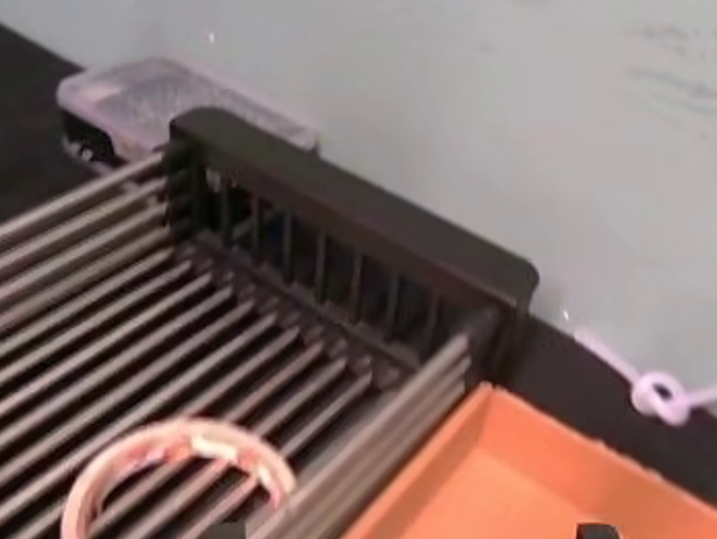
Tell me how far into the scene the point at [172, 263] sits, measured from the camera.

0.465 m

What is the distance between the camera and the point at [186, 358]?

0.406 m

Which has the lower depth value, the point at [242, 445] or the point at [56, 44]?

the point at [242, 445]

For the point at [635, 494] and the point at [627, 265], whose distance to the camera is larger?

the point at [627, 265]

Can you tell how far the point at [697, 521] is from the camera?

0.324 m

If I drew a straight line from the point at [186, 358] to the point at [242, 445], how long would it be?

0.074 m

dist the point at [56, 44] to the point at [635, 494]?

0.586 m

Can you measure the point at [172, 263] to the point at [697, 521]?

0.301 m

